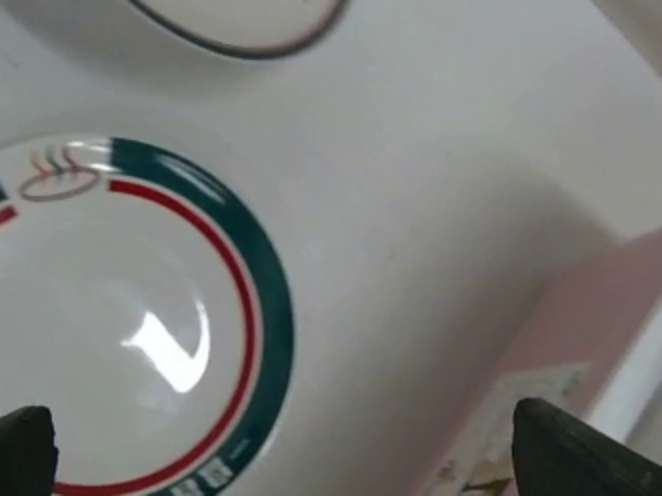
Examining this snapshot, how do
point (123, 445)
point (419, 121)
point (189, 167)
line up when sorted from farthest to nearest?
point (419, 121) > point (189, 167) > point (123, 445)

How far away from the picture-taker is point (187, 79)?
38.7 centimetres

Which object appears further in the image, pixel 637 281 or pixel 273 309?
pixel 273 309

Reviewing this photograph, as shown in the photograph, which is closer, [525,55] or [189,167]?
[189,167]

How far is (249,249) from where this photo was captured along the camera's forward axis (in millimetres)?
371

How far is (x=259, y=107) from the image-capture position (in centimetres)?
39.7

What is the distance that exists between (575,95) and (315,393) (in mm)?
238

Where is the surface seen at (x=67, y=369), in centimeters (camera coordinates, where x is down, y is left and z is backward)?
(5.3, 11.5, -33.9)

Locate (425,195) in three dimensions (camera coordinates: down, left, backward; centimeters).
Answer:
(-2.7, -5.0, -42.5)

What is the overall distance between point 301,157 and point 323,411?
0.13 m

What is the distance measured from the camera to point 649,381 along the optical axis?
0.892 feet

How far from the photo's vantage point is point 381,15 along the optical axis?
1.414 feet

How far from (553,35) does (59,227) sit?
0.996 ft

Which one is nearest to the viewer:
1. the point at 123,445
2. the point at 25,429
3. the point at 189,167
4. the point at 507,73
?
the point at 25,429

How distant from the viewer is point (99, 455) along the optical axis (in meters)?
0.34

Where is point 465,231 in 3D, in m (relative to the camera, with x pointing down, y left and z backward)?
(-0.009, -0.072, -0.430)

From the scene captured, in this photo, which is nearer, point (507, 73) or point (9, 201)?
point (9, 201)

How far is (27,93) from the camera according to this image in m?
0.36

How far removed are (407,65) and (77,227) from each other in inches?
7.66

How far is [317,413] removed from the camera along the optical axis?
1.251 ft

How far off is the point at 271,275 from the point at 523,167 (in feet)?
0.55

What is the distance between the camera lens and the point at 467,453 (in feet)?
1.15

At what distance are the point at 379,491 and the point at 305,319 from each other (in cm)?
9.3
